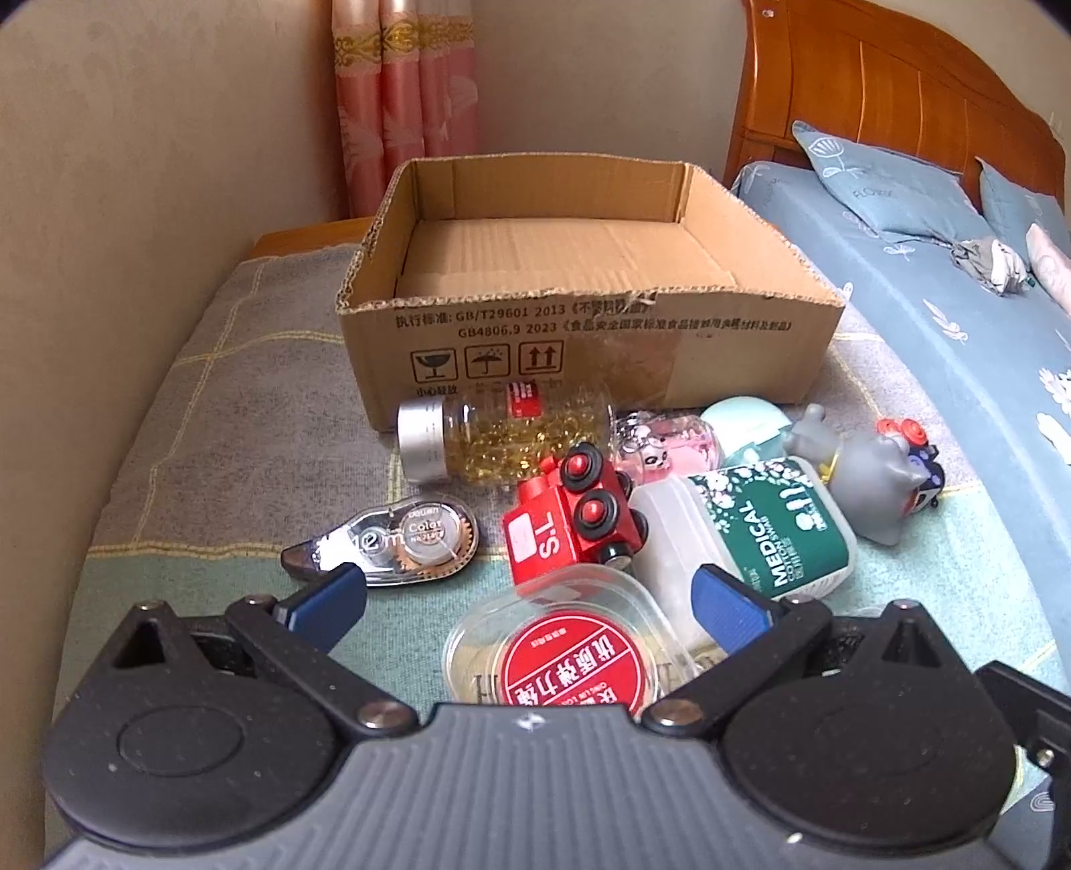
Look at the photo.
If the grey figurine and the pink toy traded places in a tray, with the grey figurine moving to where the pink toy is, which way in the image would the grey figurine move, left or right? left
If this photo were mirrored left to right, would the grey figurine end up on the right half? no
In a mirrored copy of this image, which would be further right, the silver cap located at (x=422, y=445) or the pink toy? the silver cap
